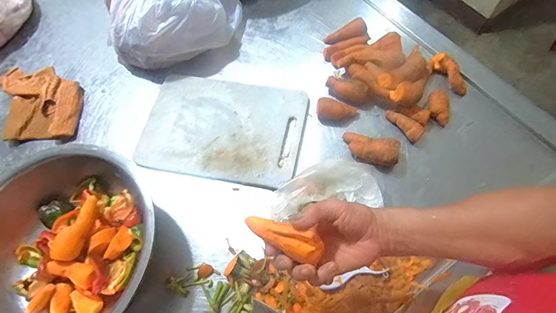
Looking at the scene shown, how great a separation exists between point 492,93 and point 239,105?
1.780 feet

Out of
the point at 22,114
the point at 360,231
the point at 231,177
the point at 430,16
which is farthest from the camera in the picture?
the point at 430,16

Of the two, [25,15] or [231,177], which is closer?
[231,177]

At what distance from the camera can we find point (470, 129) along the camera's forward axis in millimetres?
656

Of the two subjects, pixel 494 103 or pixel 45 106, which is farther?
pixel 45 106

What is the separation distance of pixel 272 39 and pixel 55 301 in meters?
0.70

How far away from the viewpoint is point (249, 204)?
0.61 m

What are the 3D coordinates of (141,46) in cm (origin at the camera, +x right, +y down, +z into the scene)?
(-29.9, -24.1, 68.1)

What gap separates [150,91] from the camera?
75.1cm

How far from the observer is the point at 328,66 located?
744 millimetres

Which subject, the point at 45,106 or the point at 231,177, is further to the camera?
the point at 45,106

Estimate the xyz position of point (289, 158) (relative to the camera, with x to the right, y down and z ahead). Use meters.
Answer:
(0.024, 0.003, 0.642)

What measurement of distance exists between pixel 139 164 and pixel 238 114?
235 millimetres

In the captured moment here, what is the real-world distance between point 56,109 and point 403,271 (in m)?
0.80

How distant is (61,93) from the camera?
72.0 cm

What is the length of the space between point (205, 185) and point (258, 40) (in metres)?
0.39

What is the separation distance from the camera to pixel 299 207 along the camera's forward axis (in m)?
0.58

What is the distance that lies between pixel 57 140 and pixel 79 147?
200 millimetres

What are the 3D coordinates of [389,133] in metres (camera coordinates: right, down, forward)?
(0.237, -0.048, 0.662)

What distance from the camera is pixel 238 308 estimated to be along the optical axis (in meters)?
0.52

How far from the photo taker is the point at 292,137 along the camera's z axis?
2.187 feet

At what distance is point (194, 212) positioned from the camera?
0.62 meters

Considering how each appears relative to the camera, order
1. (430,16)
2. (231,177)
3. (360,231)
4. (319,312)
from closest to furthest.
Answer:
(360,231) < (319,312) < (231,177) < (430,16)
